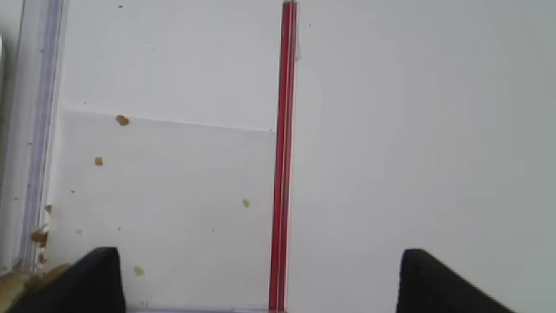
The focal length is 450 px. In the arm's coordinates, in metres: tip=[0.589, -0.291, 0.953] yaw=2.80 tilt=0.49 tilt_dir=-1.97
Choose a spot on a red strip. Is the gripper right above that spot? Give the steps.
Red strip: pixel (290, 6)
Spot straight below the gripper: (250, 237)
Offset right in the image ~ 0.028 m
Offset up in the image ~ 0.165 m
Image right, in the arm's axes = (cos(yaw), sin(yaw)) = (cos(2.80), sin(2.80)) = (-0.942, 0.335)
Image up, in the arm's axes = (-sin(yaw), cos(yaw)) = (-0.335, -0.942)
Move = offset right * image right + offset up * image up = 0.028 * (-0.942, 0.335) + 0.165 * (-0.335, -0.942) = (-0.082, -0.146) m
New position = tip + move = (0.589, -0.291) + (-0.082, -0.146) = (0.507, -0.437) m
Distance to move = sqrt((-0.082)**2 + (-0.146)**2) = 0.167 m
Lined up (within 0.02 m)? 0.167 >= 0.02, so no
